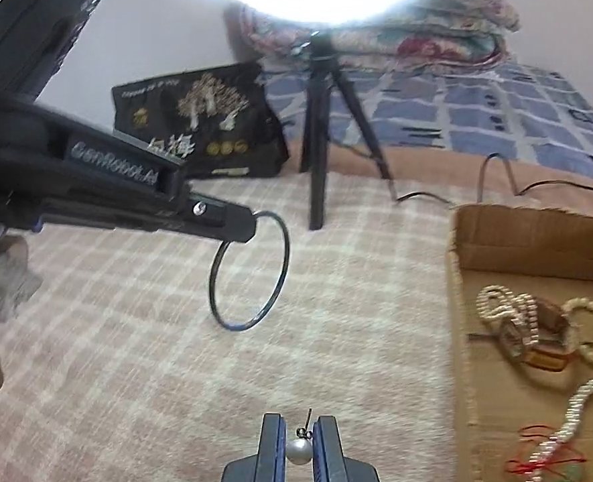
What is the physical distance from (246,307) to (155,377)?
0.093 m

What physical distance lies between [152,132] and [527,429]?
54.1 centimetres

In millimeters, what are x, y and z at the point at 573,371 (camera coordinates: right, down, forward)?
(197, 83, 234)

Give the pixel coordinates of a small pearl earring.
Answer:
(297,448)

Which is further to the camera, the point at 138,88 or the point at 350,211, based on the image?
the point at 138,88

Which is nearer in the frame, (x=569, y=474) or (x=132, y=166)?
(x=132, y=166)

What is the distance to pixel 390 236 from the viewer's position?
38.9 centimetres

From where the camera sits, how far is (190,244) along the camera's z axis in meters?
0.416

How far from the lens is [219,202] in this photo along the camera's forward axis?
0.577ft

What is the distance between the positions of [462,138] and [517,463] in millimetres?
556

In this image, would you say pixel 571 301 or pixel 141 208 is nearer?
pixel 141 208

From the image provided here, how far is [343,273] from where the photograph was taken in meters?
0.351

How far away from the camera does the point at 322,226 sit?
41.3cm

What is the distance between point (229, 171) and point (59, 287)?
254 millimetres

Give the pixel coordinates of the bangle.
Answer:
(285, 267)

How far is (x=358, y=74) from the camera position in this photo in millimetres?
1035

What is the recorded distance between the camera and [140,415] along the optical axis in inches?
9.88

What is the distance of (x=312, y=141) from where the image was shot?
0.416 m

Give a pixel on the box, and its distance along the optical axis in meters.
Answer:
[463, 373], 0.194 meters

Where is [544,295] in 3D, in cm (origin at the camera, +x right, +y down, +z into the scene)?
(20.5, 3.7, 29.6)
